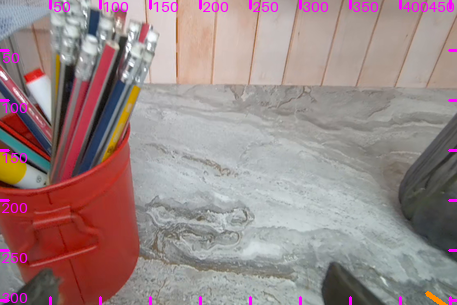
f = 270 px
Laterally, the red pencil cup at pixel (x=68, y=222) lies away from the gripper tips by 6.5 cm to the left.
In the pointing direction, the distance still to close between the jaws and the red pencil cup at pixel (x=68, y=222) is 4.7 cm.
